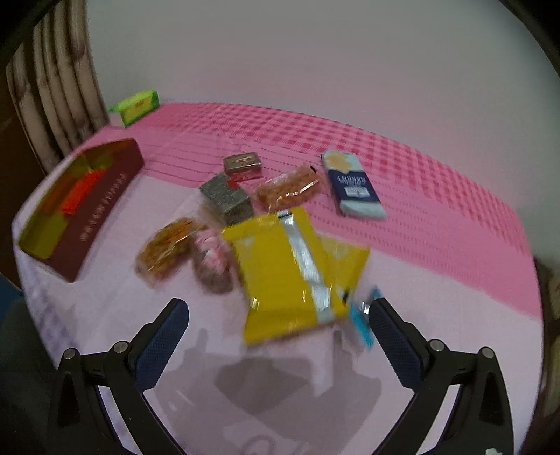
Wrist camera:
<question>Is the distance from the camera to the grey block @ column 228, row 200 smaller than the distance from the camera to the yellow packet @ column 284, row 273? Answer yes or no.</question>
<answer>No</answer>
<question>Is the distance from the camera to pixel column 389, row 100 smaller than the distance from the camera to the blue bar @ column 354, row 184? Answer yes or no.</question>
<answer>No</answer>
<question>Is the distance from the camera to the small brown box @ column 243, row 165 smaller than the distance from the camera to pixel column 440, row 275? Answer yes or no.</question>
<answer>No</answer>
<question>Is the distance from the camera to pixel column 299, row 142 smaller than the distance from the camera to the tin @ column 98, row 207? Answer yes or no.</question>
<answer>No</answer>
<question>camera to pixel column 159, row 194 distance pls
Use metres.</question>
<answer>0.249 m</answer>
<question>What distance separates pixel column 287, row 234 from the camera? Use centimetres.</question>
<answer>15.6 cm</answer>
